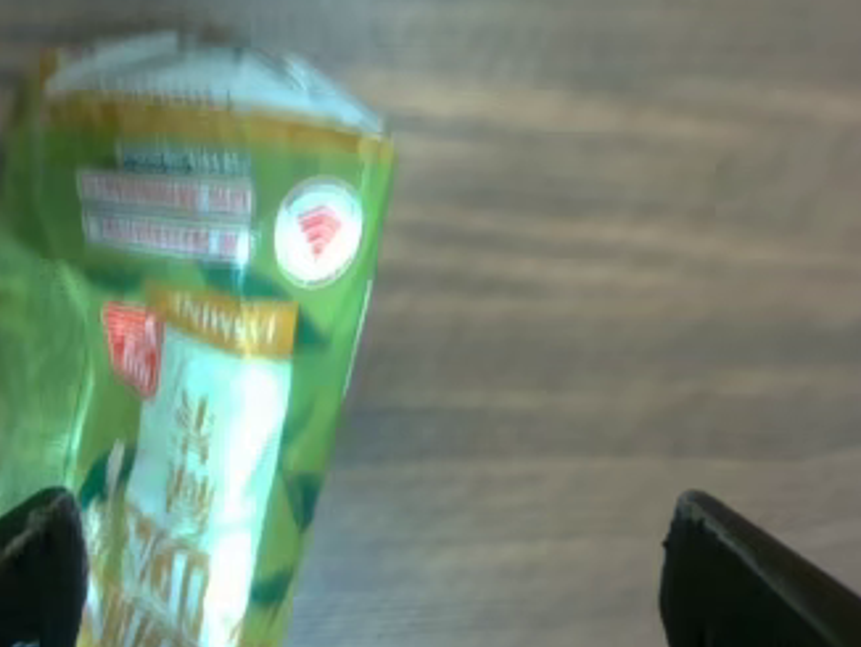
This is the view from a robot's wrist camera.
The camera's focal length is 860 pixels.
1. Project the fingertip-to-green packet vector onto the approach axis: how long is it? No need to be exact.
4 cm
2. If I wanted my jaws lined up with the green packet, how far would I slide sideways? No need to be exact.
Left 3 cm
